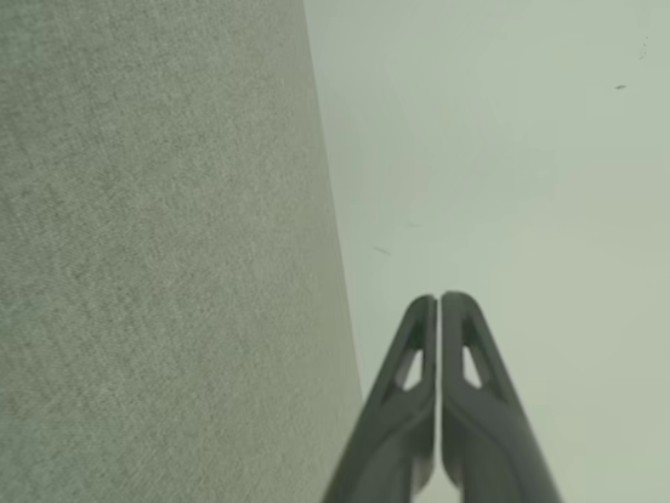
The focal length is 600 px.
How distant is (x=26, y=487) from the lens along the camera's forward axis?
174 mm

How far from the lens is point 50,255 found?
18.5 cm

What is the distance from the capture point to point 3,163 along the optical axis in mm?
174

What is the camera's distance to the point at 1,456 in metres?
0.168

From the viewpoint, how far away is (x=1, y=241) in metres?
0.172

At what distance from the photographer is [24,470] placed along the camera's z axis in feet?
0.572

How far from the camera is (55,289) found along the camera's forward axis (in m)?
0.185
